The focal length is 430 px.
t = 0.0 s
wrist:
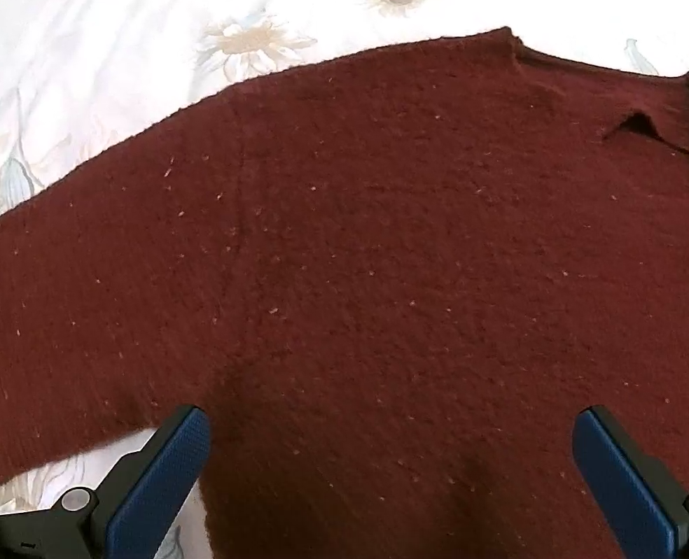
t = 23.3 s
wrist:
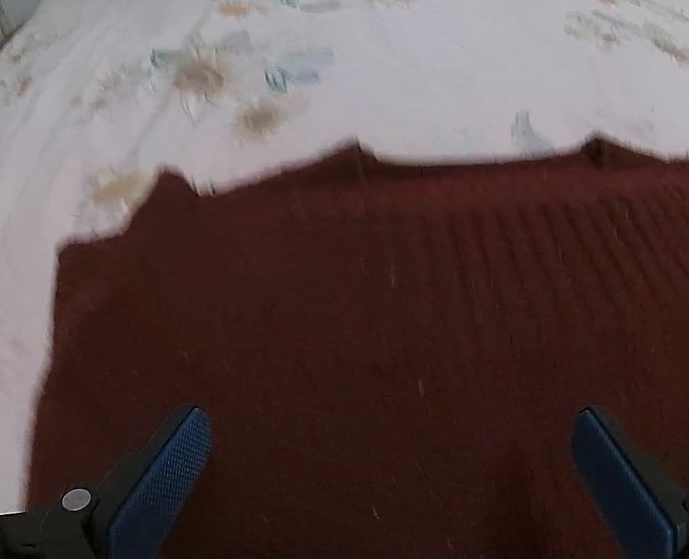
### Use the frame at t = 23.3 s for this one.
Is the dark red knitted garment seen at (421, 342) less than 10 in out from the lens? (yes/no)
Yes.

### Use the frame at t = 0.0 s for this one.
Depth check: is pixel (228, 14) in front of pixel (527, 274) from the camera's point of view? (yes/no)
No.

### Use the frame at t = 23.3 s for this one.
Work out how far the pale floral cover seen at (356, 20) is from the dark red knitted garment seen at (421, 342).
About 15.3 in apart.

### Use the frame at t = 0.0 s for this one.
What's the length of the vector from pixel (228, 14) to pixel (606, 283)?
It comes to 12.2 in.

